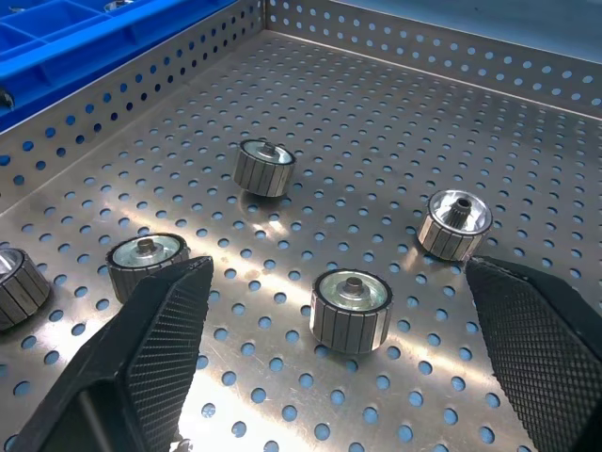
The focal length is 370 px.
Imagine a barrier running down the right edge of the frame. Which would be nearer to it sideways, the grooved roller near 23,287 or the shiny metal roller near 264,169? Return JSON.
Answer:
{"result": "the shiny metal roller"}
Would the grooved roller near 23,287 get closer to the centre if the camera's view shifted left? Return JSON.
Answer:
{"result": "yes"}
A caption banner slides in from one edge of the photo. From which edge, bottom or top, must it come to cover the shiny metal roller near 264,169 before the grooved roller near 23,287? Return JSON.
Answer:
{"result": "top"}
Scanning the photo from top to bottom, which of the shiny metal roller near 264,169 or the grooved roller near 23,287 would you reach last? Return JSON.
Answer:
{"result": "the grooved roller"}
